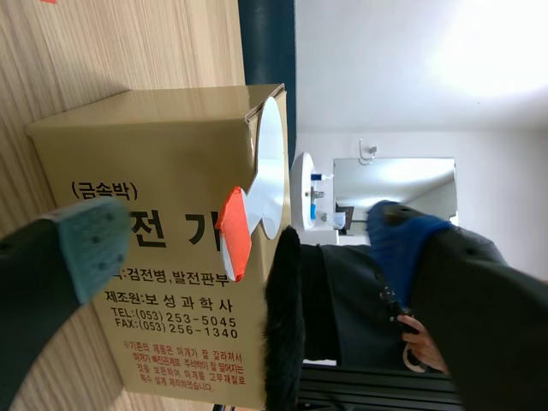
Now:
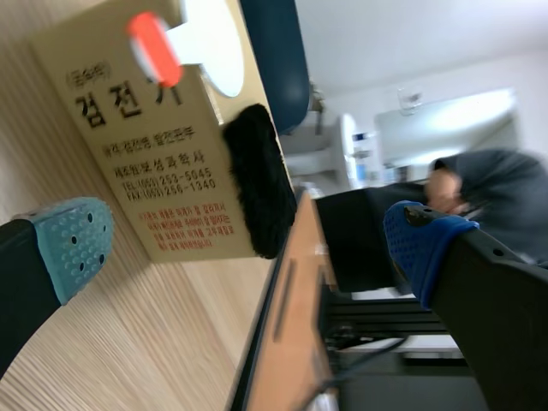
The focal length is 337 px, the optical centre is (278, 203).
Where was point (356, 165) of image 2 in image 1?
[311, 204]
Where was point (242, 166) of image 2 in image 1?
[280, 328]
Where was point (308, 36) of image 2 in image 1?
hidden
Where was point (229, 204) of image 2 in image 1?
[248, 356]
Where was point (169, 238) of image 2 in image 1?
[158, 372]
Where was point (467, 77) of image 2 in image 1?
[419, 140]
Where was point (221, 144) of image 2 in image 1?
[260, 300]
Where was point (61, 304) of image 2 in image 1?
on the gripper
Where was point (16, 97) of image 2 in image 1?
out of view
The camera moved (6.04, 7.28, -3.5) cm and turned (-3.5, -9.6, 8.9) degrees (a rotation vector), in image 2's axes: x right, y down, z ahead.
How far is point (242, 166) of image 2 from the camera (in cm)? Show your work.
In image 1: (280, 328)
Lens distortion: small
Corrected for the turn = (280, 328) rotated by (3.5, 9.6, -8.9) degrees = (354, 301)
Shift in y = 301 - 166 = 135 px
Pixels from centre = 301 - 203 = 98 px
Depth = (focal length · move down - pixels from centre · move ahead) / shift = (337 · 7.28 - 98 · (-3.5)) / 135 = (2453.36 - (-343)) / 135 = 2796.36 / 135 = 20.7 cm
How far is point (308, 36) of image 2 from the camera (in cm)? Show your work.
In image 1: hidden, so can't triangulate
Estimated depth ≈ 203.2 cm
